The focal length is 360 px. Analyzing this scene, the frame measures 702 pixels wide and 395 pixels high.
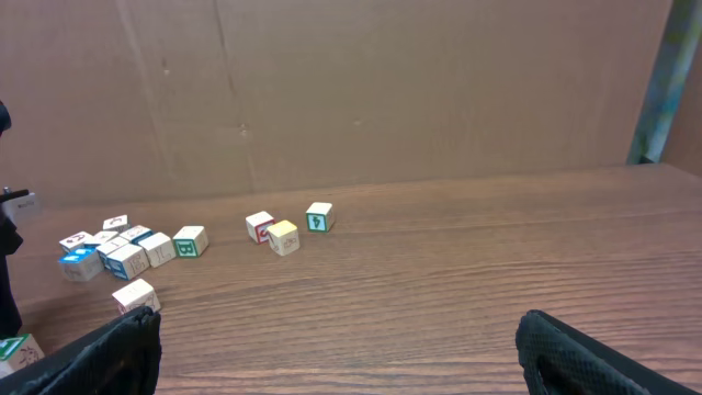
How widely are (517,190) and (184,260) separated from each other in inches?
19.91

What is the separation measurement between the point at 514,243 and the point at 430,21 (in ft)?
1.126

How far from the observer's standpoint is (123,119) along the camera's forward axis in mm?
588

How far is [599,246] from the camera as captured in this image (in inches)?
16.56

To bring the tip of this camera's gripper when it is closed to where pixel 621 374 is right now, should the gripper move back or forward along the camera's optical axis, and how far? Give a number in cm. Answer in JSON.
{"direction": "back", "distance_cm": 3.3}

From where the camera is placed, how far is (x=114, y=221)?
20.38 inches

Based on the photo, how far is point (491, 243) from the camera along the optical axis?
0.442 m

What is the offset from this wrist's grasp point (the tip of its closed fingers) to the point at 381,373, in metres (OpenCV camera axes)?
(0.027, 0.109, 0.193)

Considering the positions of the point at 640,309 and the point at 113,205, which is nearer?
the point at 640,309

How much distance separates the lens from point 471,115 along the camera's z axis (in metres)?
0.595

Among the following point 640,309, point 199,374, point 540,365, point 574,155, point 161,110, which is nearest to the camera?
point 540,365

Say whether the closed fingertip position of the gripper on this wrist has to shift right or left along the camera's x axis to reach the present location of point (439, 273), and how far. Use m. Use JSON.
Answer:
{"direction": "right", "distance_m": 0.102}

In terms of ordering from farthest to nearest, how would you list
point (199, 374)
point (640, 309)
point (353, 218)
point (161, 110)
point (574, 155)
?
point (574, 155)
point (161, 110)
point (353, 218)
point (640, 309)
point (199, 374)

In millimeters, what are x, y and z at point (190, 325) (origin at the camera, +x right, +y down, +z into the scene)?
(-157, 129, 353)

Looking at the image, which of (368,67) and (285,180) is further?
(285,180)

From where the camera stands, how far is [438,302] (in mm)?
357

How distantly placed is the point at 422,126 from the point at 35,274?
23.29 inches

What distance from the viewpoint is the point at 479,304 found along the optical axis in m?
0.349

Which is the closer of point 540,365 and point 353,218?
point 540,365

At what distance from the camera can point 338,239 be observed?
47.7 cm

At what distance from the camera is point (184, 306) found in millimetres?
379

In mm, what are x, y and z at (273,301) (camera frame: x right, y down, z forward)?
(-79, 112, 377)

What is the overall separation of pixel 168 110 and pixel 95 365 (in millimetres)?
591

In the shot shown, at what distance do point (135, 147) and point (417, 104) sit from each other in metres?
0.486

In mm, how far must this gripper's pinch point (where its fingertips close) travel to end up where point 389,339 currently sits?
245

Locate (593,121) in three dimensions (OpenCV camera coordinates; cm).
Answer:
(42.1, -12.8, 60.3)

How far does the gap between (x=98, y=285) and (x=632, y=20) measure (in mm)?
832
